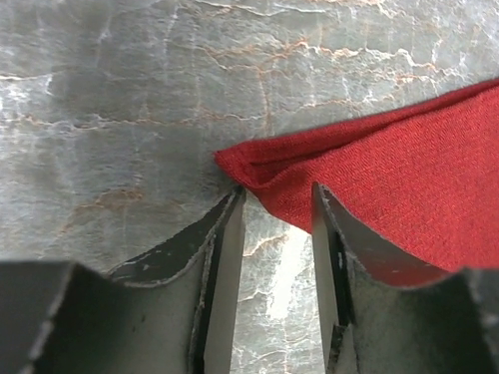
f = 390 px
### Operator question: is the dark red napkin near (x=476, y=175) to the gripper's left in this view?
Nope.

### How far in front of the end effector tip, along its axis, is the dark red napkin? (Unit: centimetres)
5 centimeters.

